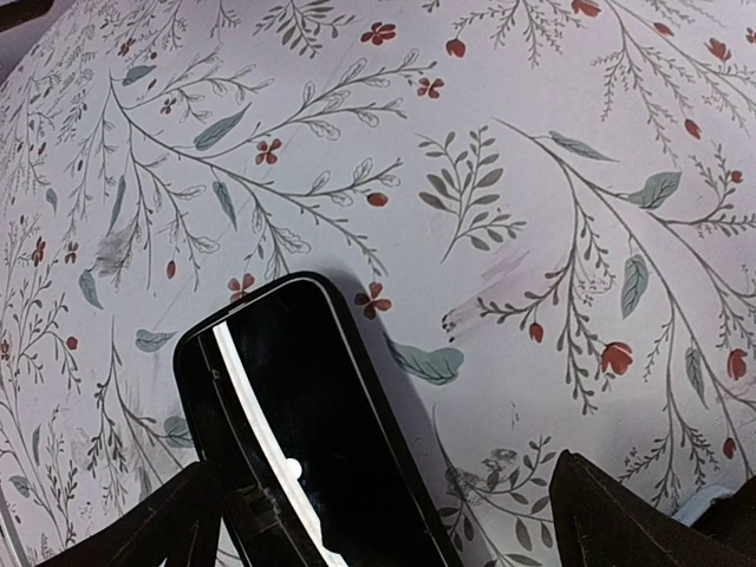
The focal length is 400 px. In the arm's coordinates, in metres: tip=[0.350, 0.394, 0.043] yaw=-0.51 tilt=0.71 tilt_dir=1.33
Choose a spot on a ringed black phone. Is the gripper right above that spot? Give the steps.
Ringed black phone: at (287, 408)
Spot straight below the gripper: (403, 466)
Gap right in the picture ≈ -0.039 m
Gap up in the picture ≈ 0.018 m
Picture right, in the arm's axes = (cos(yaw), sin(yaw)) = (cos(-0.51), sin(-0.51)) = (0.873, -0.488)
Picture up, in the arm's axes = (-sin(yaw), cos(yaw)) = (0.488, 0.873)
Move = gap right × picture right + gap up × picture up = -0.039 × (0.873, -0.488) + 0.018 × (0.488, 0.873) = (-0.025, 0.035) m
Target = tip + move = (0.350, 0.394) + (-0.025, 0.035) = (0.325, 0.429) m
Distance to move = √((-0.025)² + 0.035²) = 0.043 m
Lined up (within 0.02 m)? 0.043 ≥ 0.02, so no
